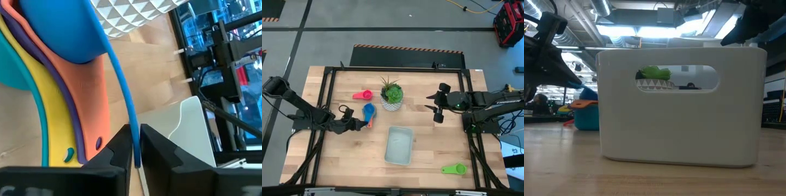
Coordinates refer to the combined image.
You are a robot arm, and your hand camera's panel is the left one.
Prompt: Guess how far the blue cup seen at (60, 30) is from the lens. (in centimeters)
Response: It's roughly 8.7 centimeters from the lens.

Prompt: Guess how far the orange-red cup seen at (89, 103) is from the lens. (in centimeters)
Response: It's roughly 11.5 centimeters from the lens.

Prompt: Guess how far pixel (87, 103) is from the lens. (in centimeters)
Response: It's roughly 11.3 centimeters from the lens.

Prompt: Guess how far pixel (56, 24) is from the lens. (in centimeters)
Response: It's roughly 8.5 centimeters from the lens.

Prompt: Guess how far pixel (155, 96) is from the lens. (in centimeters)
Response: It's roughly 38.0 centimeters from the lens.

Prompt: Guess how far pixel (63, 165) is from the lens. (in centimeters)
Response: It's roughly 10.8 centimeters from the lens.

